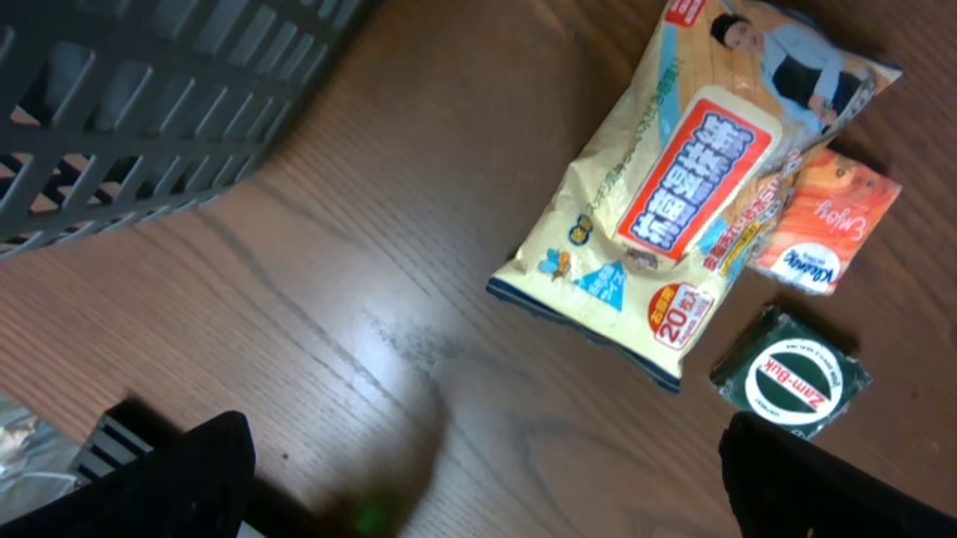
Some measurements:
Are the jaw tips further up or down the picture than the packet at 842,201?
down
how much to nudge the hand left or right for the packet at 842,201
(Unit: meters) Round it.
right 0.20 meters
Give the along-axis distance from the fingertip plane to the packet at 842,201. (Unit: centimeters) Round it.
~18 centimeters
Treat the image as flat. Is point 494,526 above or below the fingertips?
below
